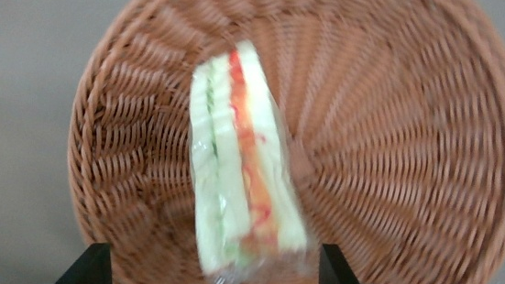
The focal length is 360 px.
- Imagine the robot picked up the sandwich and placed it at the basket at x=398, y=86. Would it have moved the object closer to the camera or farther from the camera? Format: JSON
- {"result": "farther"}
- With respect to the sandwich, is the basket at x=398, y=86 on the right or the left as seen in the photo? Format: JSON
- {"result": "right"}
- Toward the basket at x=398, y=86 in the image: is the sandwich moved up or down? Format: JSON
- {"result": "up"}
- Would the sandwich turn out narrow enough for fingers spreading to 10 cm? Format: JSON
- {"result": true}
